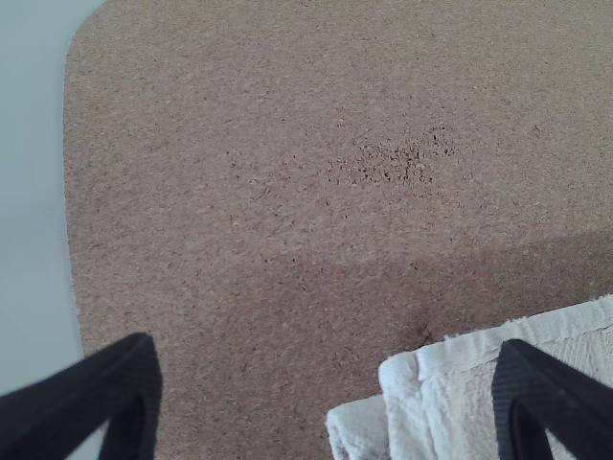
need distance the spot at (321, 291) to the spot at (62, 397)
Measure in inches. 4.7
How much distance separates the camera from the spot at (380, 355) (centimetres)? 17.5
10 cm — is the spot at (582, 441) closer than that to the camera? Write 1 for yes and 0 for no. 1
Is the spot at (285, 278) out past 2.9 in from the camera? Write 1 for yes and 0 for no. 1
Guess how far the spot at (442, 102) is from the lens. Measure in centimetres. 20.2
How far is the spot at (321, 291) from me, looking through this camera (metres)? 0.179
